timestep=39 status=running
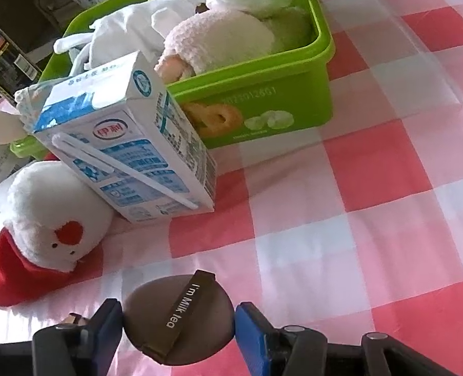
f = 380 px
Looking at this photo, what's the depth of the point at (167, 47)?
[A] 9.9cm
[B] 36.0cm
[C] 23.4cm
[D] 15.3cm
[C] 23.4cm
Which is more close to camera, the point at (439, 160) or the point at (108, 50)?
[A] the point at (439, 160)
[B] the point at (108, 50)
[A] the point at (439, 160)
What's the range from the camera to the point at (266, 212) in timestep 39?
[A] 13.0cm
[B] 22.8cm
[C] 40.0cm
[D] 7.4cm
[B] 22.8cm
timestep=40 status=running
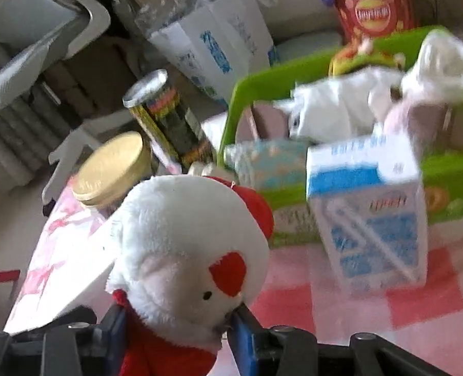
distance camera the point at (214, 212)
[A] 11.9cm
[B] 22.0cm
[A] 11.9cm
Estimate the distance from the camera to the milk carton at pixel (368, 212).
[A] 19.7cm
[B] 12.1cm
[A] 19.7cm
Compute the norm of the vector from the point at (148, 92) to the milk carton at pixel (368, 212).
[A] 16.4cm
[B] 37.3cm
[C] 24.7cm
[C] 24.7cm
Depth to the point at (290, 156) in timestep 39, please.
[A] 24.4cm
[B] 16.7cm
[A] 24.4cm
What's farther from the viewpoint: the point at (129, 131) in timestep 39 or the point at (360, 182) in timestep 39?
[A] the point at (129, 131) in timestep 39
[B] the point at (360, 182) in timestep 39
[B] the point at (360, 182) in timestep 39
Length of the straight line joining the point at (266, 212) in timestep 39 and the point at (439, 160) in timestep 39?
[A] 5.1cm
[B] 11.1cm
[B] 11.1cm
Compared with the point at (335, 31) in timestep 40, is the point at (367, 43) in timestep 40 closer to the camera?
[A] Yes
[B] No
[A] Yes
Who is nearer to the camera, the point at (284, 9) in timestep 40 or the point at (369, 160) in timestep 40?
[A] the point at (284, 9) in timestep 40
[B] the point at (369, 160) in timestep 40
[B] the point at (369, 160) in timestep 40
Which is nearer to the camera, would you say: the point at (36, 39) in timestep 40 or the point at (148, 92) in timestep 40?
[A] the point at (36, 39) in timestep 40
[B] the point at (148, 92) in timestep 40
[B] the point at (148, 92) in timestep 40
